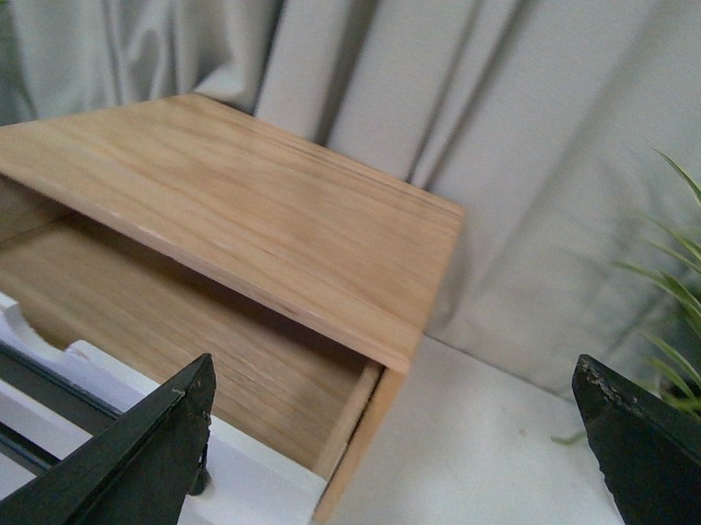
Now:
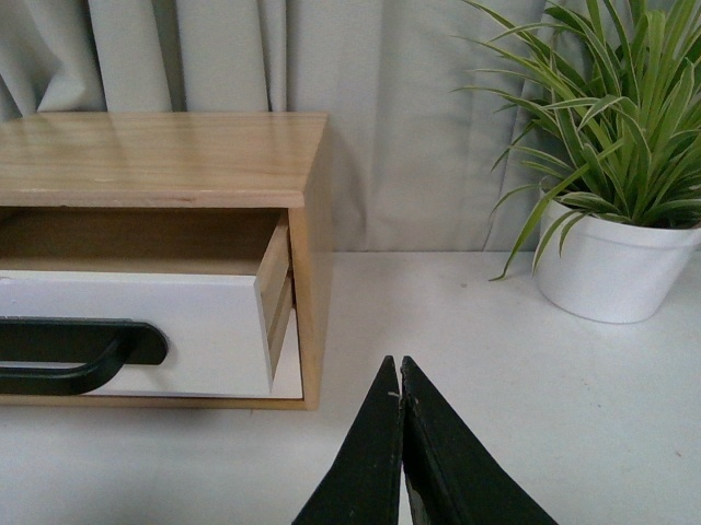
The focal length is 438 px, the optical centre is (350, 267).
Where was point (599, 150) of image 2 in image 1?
out of view
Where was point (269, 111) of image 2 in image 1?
[408, 182]
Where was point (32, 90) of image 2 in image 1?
[196, 69]
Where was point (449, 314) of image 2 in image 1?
[496, 464]
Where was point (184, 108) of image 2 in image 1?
[326, 141]
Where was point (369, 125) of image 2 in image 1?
[501, 235]
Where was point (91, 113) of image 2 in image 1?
[239, 113]
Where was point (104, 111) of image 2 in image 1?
[251, 115]
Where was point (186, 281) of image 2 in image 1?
[253, 459]
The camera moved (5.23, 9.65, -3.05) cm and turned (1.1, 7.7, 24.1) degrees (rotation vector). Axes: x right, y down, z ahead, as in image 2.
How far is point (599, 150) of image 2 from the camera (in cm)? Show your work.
Same point in image 1: out of view, so can't triangulate
Depth ≈ 45.4 cm
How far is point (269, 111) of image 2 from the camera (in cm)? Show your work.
Same point in image 1: (408, 182)
Lens distortion: small
Without the rotation = (408, 182) rotated by (-1.1, -7.7, -24.1) degrees = (313, 187)
Parallax in y = 187 − 111 = 76 px
Pixels from centre = 187 − 267 = -80 px
Depth = (focal length × move down − pixels from centre × move ahead) ÷ parallax = (438 × 9.65 − (-80) × (-3.05)) ÷ 76 = (4226.7 − 244) ÷ 76 = 3982.7 ÷ 76 = 52.4 cm
